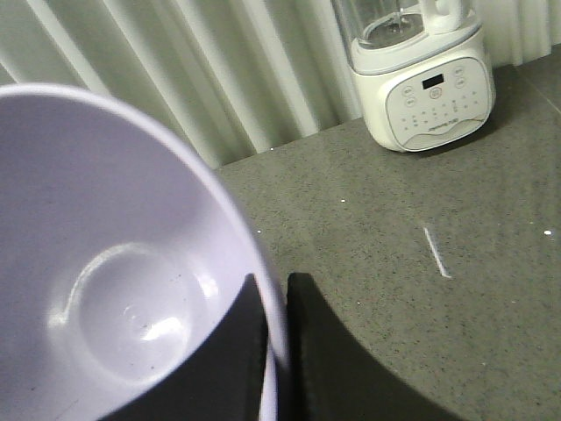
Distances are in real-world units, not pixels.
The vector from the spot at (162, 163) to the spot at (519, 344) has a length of four hundred forty-eight millimetres.
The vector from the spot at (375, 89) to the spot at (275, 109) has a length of three hundred nine millimetres.
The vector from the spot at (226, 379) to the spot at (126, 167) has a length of one hundred nine millimetres.
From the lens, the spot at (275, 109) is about nine hundred forty-three millimetres away.
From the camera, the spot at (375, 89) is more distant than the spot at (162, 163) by five hundred thirty millimetres.
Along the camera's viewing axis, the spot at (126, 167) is one hundred fifty-nine millimetres out.
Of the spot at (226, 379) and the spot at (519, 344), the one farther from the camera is the spot at (519, 344).
